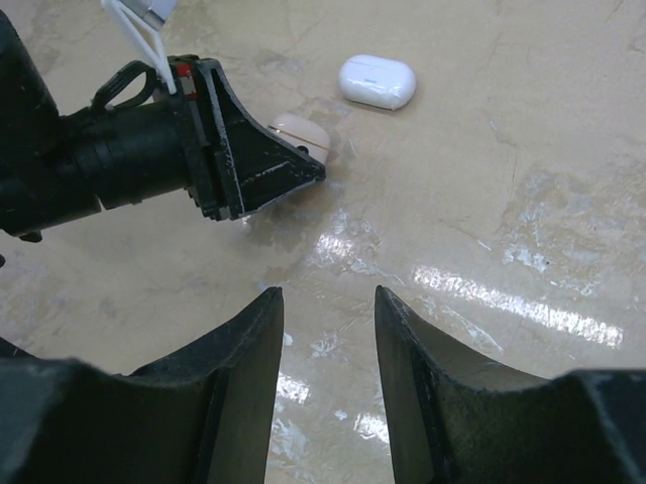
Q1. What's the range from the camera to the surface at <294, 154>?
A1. approximately 285 millimeters

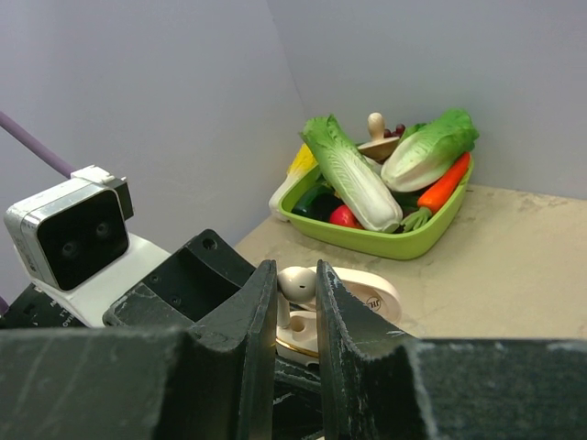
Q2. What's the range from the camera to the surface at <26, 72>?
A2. approximately 565 millimeters

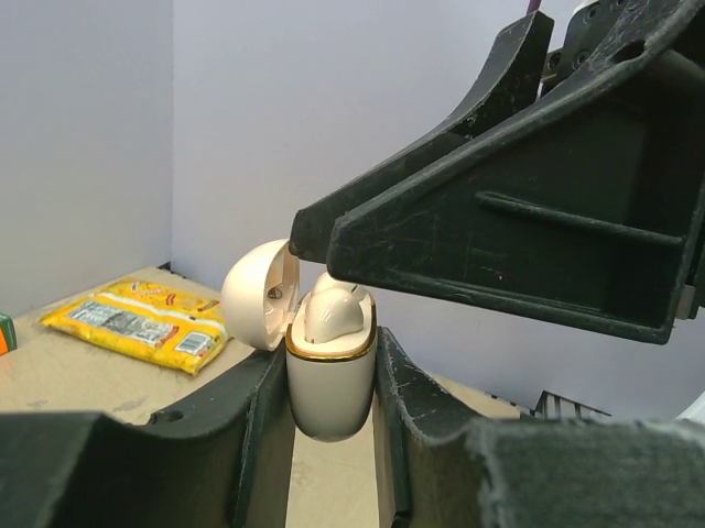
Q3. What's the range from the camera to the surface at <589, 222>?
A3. approximately 101 millimeters

